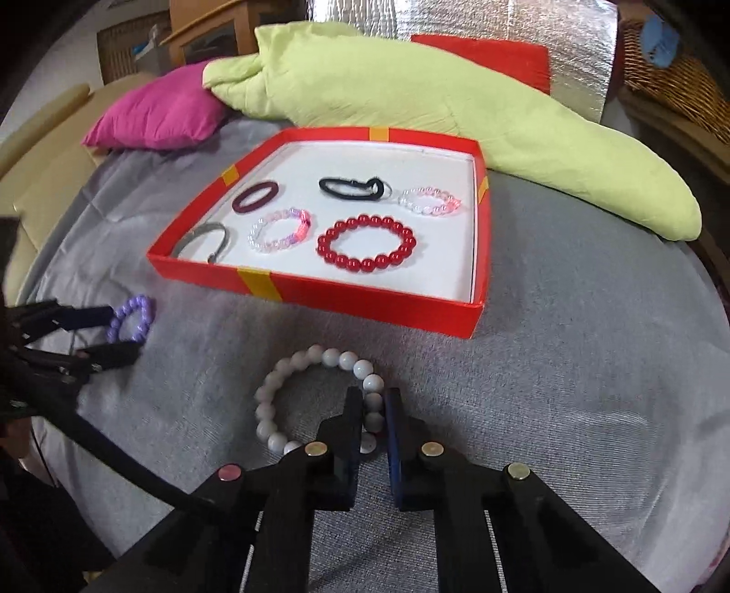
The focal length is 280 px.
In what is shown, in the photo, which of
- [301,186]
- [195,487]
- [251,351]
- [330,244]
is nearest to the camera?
[195,487]

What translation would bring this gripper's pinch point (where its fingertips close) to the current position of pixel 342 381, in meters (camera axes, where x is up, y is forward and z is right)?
(0.006, 0.013, -0.015)

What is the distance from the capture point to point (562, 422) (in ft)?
0.390

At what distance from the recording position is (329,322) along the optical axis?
0.537 ft

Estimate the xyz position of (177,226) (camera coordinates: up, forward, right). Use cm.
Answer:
(9.1, 21.1, -18.4)

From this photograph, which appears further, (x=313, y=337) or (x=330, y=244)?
(x=330, y=244)

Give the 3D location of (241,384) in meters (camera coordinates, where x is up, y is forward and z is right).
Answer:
(-0.035, 0.143, -0.072)

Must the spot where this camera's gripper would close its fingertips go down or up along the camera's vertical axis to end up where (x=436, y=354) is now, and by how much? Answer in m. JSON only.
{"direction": "up", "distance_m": 0.019}

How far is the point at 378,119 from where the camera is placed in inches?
11.73

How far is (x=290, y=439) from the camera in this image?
0.409 ft

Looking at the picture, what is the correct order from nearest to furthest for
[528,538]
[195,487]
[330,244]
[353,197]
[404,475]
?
[528,538]
[404,475]
[195,487]
[330,244]
[353,197]

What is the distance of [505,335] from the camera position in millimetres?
152

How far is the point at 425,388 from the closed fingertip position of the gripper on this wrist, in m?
0.028

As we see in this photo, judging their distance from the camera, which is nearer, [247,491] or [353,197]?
[247,491]

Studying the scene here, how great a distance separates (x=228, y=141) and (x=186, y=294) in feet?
1.377

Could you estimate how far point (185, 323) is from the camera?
170 millimetres

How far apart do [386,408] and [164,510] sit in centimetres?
14.4

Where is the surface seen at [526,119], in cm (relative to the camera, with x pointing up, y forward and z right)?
(24.6, 23.4, 19.0)

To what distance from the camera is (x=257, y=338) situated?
16.0cm

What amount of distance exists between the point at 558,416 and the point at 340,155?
0.337 meters

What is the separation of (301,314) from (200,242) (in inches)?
5.79

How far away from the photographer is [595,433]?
0.113 metres

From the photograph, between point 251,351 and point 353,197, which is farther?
point 353,197

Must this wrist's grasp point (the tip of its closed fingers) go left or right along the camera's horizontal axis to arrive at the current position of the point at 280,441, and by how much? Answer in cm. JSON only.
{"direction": "left", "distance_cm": 4.4}

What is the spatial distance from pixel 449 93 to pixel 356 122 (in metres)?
0.132

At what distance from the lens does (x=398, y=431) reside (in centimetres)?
8.7

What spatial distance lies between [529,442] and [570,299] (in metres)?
0.114
